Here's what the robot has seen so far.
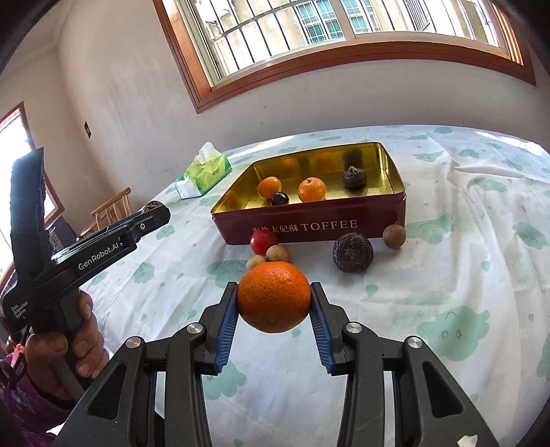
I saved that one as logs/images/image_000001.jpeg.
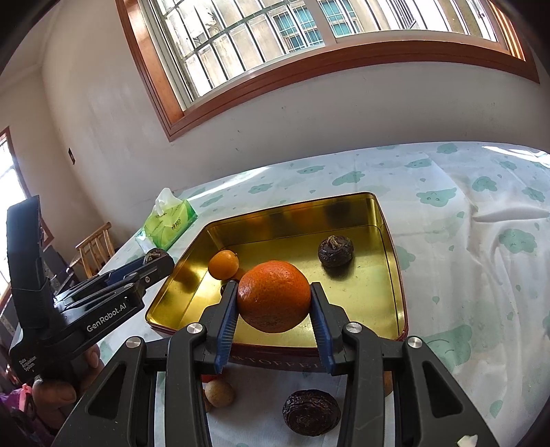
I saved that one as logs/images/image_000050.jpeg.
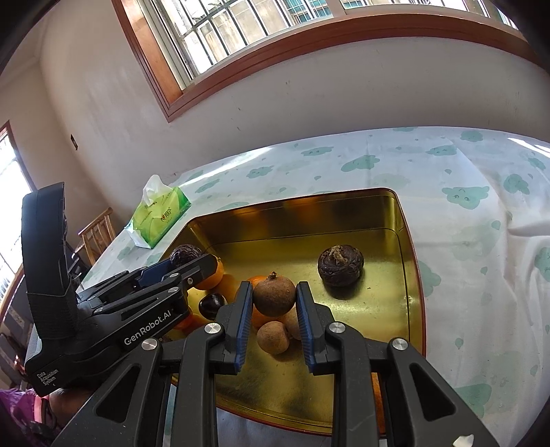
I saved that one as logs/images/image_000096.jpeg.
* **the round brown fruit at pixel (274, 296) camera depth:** 0.110 m
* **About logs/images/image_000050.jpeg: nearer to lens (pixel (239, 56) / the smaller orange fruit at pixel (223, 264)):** The smaller orange fruit at pixel (223, 264)
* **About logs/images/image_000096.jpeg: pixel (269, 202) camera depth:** 0.206 m
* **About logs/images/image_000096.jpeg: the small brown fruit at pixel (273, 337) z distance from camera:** 0.133 m
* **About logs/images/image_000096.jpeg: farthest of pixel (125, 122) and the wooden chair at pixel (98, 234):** The wooden chair at pixel (98, 234)
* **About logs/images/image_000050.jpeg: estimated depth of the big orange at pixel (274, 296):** 0.098 m
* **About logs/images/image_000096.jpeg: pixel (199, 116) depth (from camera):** 0.675 m
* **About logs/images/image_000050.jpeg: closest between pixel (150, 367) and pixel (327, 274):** Pixel (150, 367)
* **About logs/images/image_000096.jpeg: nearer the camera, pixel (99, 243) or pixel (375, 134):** Pixel (375, 134)
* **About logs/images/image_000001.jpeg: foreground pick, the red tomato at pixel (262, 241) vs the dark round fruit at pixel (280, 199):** The red tomato
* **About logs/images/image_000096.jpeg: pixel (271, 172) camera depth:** 0.396 m
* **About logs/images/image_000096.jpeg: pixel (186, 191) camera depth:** 0.523 m
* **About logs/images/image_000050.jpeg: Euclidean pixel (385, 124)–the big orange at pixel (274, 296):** 0.602 m
